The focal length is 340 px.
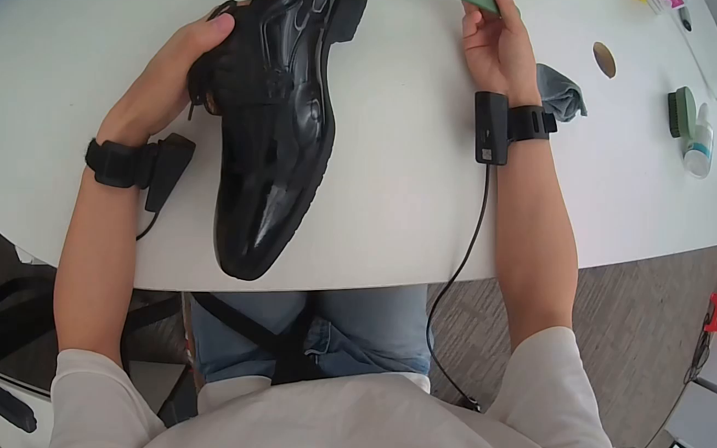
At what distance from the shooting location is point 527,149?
12.34 inches

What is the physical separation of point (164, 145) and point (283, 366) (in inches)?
11.57

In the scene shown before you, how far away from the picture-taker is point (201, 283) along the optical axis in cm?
30.2

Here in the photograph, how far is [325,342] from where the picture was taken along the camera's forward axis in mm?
453

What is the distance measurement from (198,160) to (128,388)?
23.2cm

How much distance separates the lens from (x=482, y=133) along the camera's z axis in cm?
30.2

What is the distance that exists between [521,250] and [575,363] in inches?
5.02

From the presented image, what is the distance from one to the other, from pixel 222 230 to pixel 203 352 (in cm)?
30.0

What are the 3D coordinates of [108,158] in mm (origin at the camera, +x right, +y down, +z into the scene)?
(-193, -53, 206)

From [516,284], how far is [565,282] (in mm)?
56

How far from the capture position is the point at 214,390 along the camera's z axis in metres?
0.38

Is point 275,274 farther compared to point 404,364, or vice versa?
point 404,364

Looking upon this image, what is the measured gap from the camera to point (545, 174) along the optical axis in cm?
31.7

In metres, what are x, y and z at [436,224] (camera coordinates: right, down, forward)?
(0.082, 0.001, 0.348)

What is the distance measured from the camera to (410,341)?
1.616ft

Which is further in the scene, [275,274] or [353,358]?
[353,358]

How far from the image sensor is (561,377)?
236 millimetres

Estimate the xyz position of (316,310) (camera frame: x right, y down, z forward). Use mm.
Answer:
(-62, 131, 498)

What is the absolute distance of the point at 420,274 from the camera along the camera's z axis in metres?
0.35

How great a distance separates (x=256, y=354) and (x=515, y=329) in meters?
0.33
